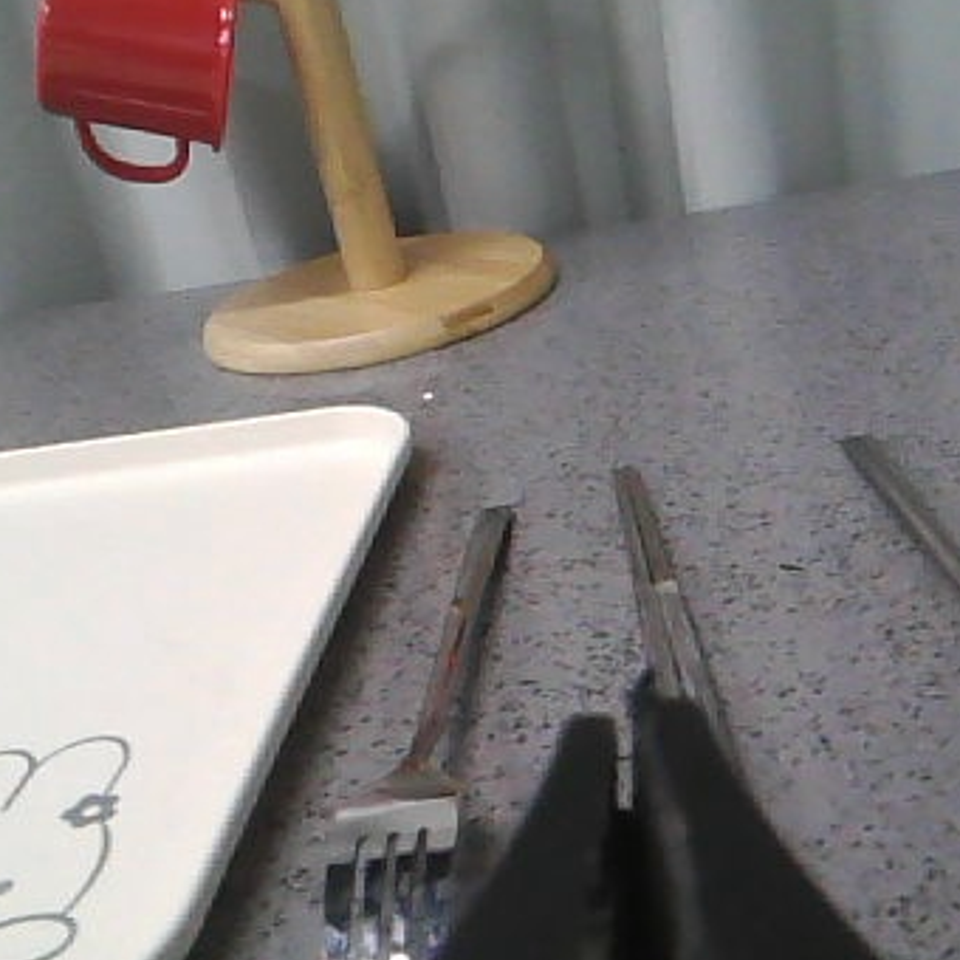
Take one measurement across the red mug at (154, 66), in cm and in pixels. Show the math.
Actual size: about 6.7 cm
Edge pixels: (38, 51), (231, 77)
Apparent size = sqrt((231 - 38)^2 + (77 - 51)^2) = 195 px
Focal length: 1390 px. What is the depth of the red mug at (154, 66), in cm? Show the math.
Distance = focal length * actual size / apparent size = 1390 * 6.7 / 195 = 47.8 cm
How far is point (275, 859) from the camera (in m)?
0.268
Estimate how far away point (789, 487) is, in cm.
37.7
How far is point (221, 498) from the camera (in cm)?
43.0
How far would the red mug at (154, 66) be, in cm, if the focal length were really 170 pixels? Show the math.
Distance = focal length * actual size / apparent size = 170 * 6.7 / 195 = 5.8 cm
